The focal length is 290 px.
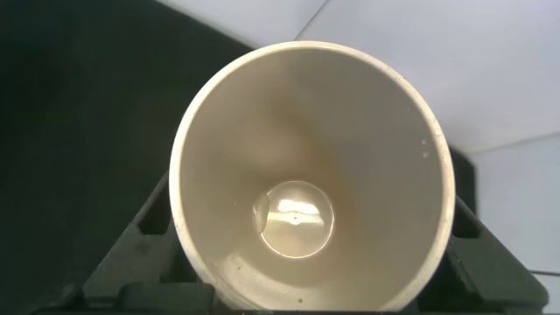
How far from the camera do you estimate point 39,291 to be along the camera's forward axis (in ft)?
0.71

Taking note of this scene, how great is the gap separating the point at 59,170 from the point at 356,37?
336 mm

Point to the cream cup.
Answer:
(311, 175)

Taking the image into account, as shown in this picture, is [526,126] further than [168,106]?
Yes

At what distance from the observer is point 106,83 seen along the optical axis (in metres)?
0.28

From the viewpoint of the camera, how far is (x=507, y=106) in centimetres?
39.6

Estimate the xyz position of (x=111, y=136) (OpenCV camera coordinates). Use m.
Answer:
(-0.158, -0.023, 0.268)

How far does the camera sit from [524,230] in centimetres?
44.4

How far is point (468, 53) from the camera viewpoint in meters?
0.33

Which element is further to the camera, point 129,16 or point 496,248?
point 129,16

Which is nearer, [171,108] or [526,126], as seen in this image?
[171,108]

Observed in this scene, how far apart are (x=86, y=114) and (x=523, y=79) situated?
0.49 metres

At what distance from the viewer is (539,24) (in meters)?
0.28

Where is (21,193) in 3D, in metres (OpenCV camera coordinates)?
(-0.208, 0.027, 0.228)

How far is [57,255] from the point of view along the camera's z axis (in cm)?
22.8

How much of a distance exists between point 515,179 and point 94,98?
611mm

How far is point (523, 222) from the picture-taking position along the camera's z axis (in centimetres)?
44.7

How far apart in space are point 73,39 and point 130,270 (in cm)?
30.1
